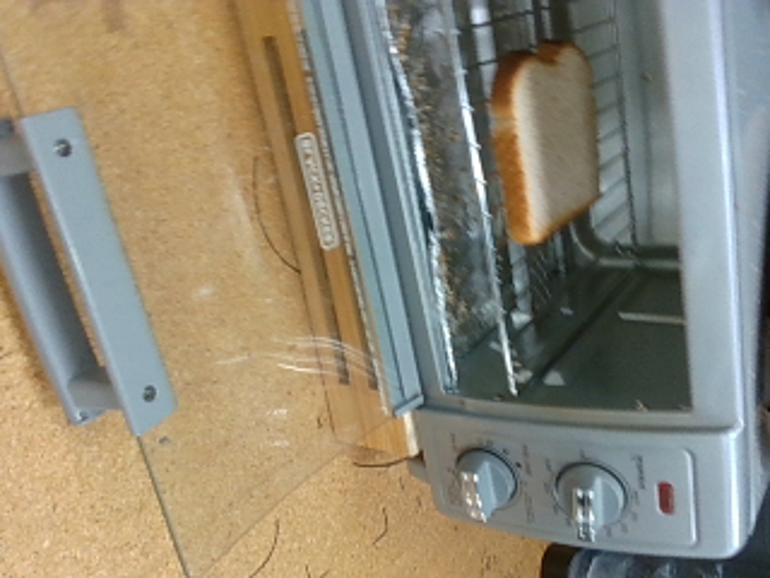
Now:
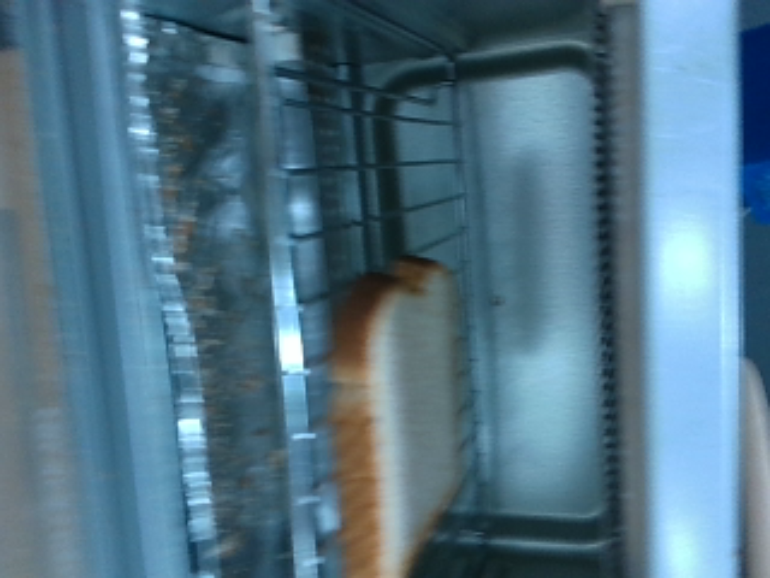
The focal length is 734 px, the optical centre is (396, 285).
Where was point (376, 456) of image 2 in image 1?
[519, 159]
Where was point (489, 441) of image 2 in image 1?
[638, 189]
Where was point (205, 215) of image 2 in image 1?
[415, 24]
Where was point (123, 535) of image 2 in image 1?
[384, 210]
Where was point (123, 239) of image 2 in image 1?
[372, 41]
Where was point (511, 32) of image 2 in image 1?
out of view
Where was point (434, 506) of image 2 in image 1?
[569, 205]
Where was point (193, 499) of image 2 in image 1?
[424, 191]
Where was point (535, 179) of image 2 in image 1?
out of view
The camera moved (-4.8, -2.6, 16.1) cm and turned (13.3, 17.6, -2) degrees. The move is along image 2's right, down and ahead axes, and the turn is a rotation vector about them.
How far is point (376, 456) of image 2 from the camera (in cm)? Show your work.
Same point in image 1: (519, 159)
Lens distortion: small
Corrected for the turn = (519, 159) rotated by (-13.3, -17.6, 2) degrees = (292, 332)
Shift in y = 332 - 456 = -124 px
Pixels from centre = 332 - 285 = 47 px
Depth = (focal length * move down - pixels from centre * move ahead) / shift = (734 * (-2.6) - 47 * 16.1) / (-124) = (-1908.4 - 756.7) / (-124) = -2665.1 / (-124) = 21.5 cm
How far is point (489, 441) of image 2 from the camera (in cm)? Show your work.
Same point in image 1: (638, 189)
Lens distortion: small
Corrected for the turn = (638, 189) rotated by (-13.3, -17.6, 2) degrees = (403, 366)
Shift in x = 403 - 489 = -86 px
Pixels from centre = 403 - 396 = 7 px
Depth = (focal length * move right - pixels from centre * move ahead) / shift = (734 * (-4.8) - 7 * 16.1) / (-86) = (-3523.2 - 112.7) / (-86) = -3635.9 / (-86) = 42.3 cm
